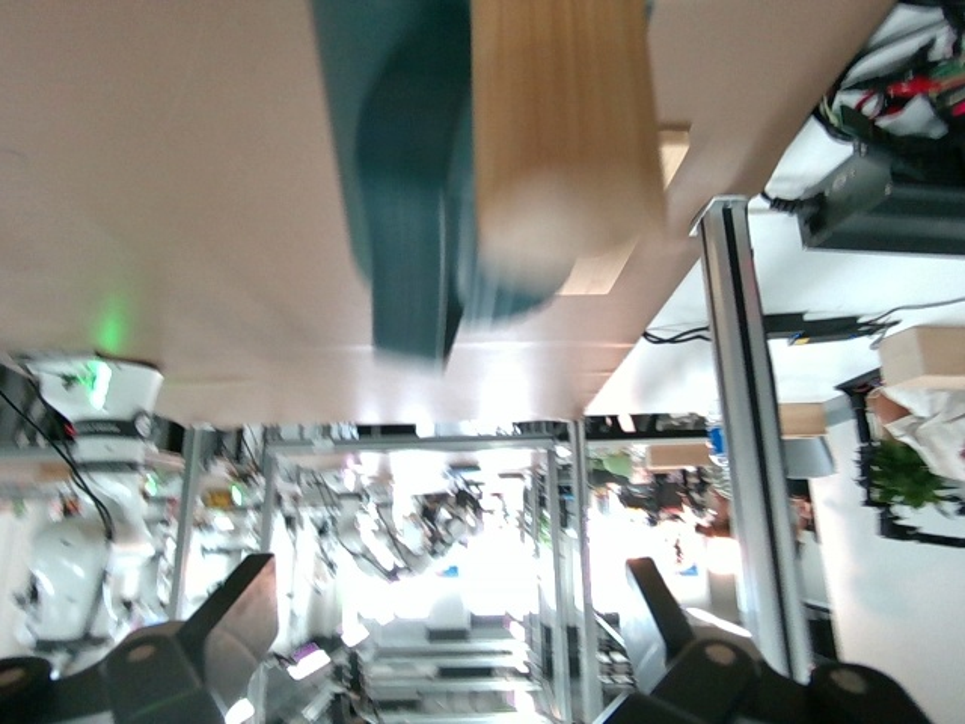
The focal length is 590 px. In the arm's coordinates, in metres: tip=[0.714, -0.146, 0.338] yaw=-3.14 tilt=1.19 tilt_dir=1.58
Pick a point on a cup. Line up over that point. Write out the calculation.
Cup: pixel (398, 181)
Spot straight below the gripper: (440, 211)
Error right in the image ≈ -0.013 m
Error up in the image ≈ 0.004 m
Image right, in the arm's axes = (cos(yaw), sin(yaw)) = (cos(-3.14), sin(-3.14)) = (-1.000, -0.002)
Image up, in the arm's axes = (-sin(yaw), cos(yaw)) = (0.002, -1.000)
Move = error right × image right + error up × image up = -0.013 × (-1.000, -0.002) + 0.004 × (0.002, -1.000) = (0.013, -0.004) m
Goal = tip + move = (0.714, -0.146) + (0.013, -0.004) = (0.727, -0.150) m
Length of the move = √(0.013² + (-0.004)²) = 0.014 m
Already lined up (within 0.02 m)? 0.014 < 0.02, so yes
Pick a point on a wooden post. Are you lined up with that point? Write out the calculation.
Wooden post: pixel (566, 136)
Spot straight below the gripper: (440, 211)
Error right in the image ≈ 0.029 m
Error up in the image ≈ 0.090 m
Image right, in the arm's axes = (cos(yaw), sin(yaw)) = (cos(-3.14), sin(-3.14)) = (-1.000, -0.002)
Image up, in the arm's axes = (-sin(yaw), cos(yaw)) = (0.002, -1.000)
Move = error right × image right + error up × image up = 0.029 × (-1.000, -0.002) + 0.090 × (0.002, -1.000) = (-0.029, -0.090) m
Goal = tip + move = (0.714, -0.146) + (-0.029, -0.090) = (0.685, -0.236) m
Length of the move = √((-0.029)² + (-0.090)²) = 0.095 m
Lined up (within 0.02 m)? 0.095 ≥ 0.02, so no
